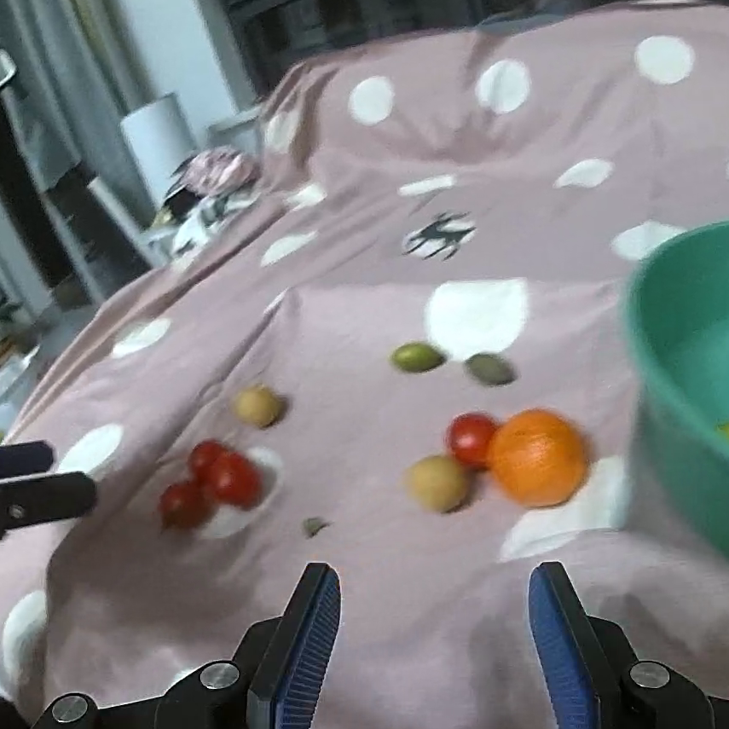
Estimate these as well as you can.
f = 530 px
Find the true width of the orange at pixel (537, 454). (Unit: millimetres) No need to be exact. Probably around 44 mm.
Find the real distance, not the image one, between the orange at pixel (537, 454) and the red tomato at pixel (471, 431). (Unit: millimetres) No need to be exact. 45 mm or so.
